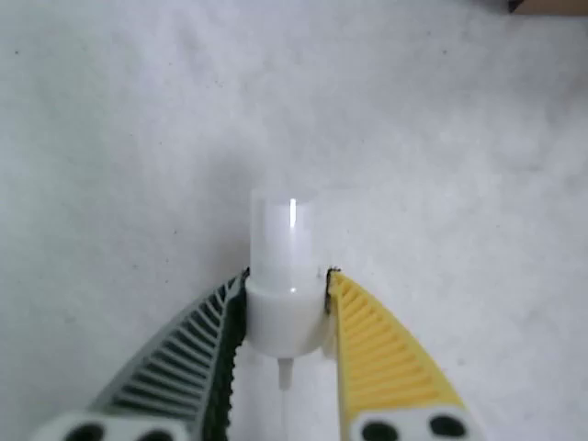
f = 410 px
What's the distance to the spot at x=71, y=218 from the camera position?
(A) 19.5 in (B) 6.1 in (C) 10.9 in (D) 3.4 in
B
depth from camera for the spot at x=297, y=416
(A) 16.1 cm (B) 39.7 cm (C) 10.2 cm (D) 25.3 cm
A
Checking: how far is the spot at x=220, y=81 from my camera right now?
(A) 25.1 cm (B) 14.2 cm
B
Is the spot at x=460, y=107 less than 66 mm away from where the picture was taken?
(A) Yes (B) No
B
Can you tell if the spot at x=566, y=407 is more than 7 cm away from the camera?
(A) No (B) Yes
B
